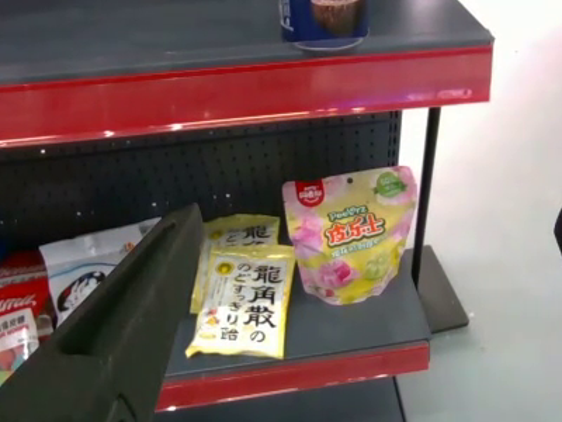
- The yellow packet near [240, 321] — how wide is it in reality?
- 4.7 inches, roughly.
- Give the depth of the yellow packet near [240, 321] relative to the camera.
- Depth: 25.5 inches.
- Using depth, how far is the can near [322, 6] from the yellow packet near [240, 321]?
- Approximately 17.8 inches.
